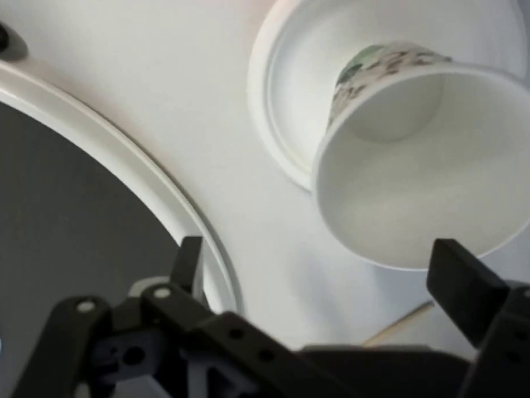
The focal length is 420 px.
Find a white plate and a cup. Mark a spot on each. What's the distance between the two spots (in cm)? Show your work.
White plate: pixel (316, 32), depth ≈ 24.4 cm
Cup: pixel (396, 156), depth ≈ 26.3 cm
Difference in the image plane ≈ 8.7 cm
Depth difference = 26.3 − 24.4 = 1.9 cm
Total distance = √(difference in the image plane² + depth difference²) = √(8.7² + 1.9²) = 8.9 cm
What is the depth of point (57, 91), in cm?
27.8
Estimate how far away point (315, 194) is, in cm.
16.8
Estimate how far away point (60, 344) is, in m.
0.094
